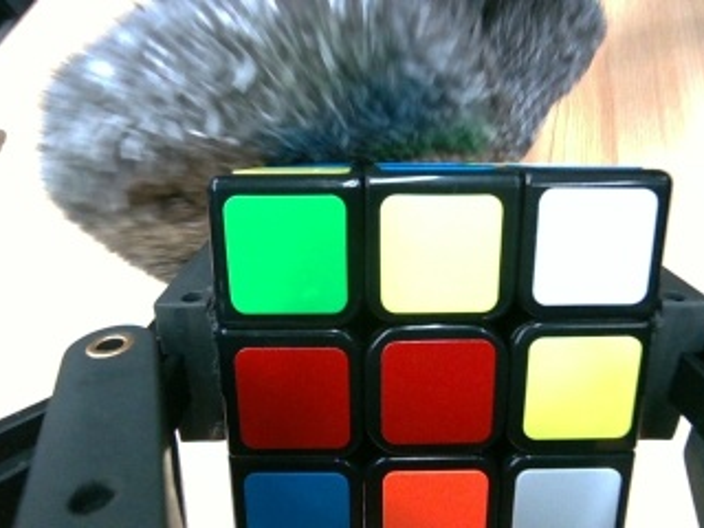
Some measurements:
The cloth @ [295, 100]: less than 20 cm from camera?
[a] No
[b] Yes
b
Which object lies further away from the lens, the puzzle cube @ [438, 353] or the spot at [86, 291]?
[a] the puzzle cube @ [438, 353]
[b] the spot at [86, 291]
b
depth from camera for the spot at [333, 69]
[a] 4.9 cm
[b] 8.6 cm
b
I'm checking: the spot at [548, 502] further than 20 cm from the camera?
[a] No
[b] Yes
a
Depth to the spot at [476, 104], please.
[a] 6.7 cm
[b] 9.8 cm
b
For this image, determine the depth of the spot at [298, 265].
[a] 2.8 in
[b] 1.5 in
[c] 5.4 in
a
